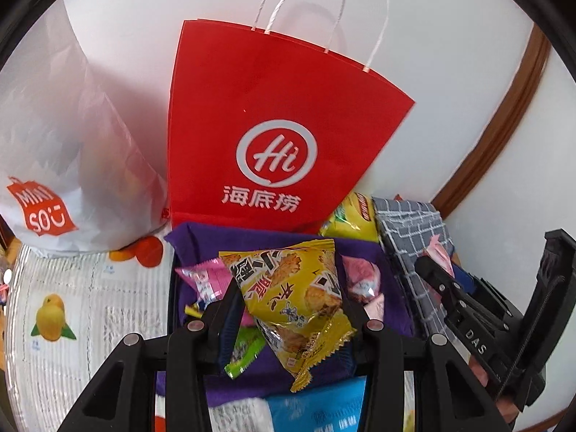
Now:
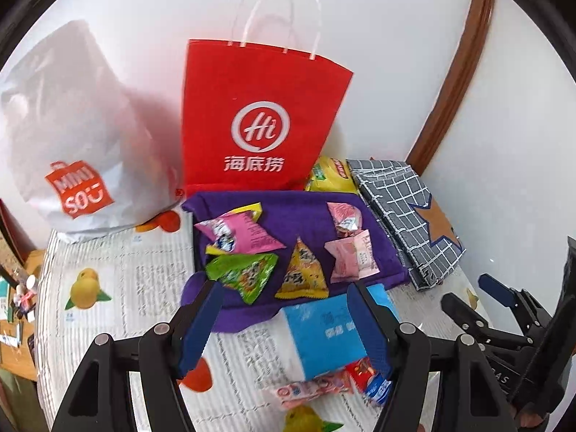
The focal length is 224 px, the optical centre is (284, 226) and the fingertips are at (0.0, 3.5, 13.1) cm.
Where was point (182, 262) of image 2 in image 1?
[157, 310]
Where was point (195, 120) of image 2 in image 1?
[186, 133]
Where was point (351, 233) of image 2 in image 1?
[365, 299]
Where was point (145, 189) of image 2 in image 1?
[117, 214]
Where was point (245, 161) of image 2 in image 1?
[249, 194]
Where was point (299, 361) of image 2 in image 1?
out of view
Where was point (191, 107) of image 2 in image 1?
[182, 114]
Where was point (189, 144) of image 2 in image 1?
[176, 162]
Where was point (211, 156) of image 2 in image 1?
[205, 182]
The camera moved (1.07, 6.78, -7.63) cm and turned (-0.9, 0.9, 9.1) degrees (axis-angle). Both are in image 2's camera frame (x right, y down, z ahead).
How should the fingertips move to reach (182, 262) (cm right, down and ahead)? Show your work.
Match in image 1: (157, 310)
Lens distortion: too large to triangulate
Depth ≈ 29.6 cm
Right of the camera ≈ -14.7 cm
Down from the camera ≈ 5.2 cm
From the fingertips = (right, down, depth) - fingertips = (-14.7, 5.2, 29.6) - (0.0, 3.5, 13.1) = (-14.7, 1.7, 16.5) cm
Between the fingers? no
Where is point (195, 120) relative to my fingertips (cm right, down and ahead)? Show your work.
Match in image 1: (186, 133)
Lens distortion: too large to triangulate
Depth ≈ 25.6 cm
Right of the camera ≈ -11.8 cm
Down from the camera ≈ -14.0 cm
From the fingertips = (right, down, depth) - fingertips = (-11.8, -14.0, 25.6) - (0.0, 3.5, 13.1) = (-11.8, -17.5, 12.5) cm
Between the fingers? no
